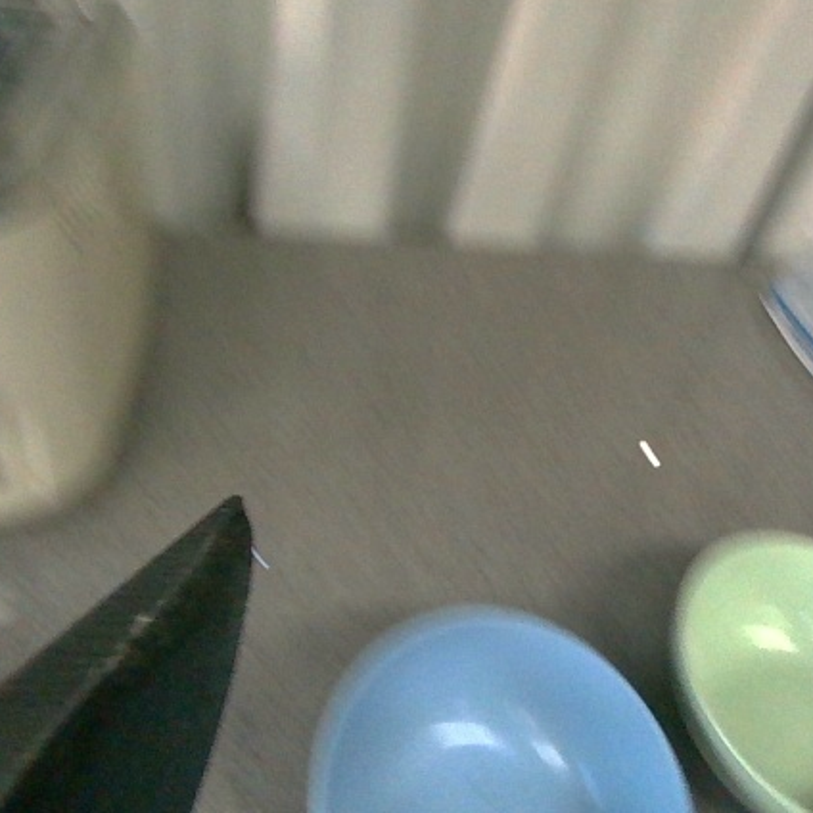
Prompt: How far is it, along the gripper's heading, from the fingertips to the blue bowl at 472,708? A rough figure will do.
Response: About 12 centimeters.

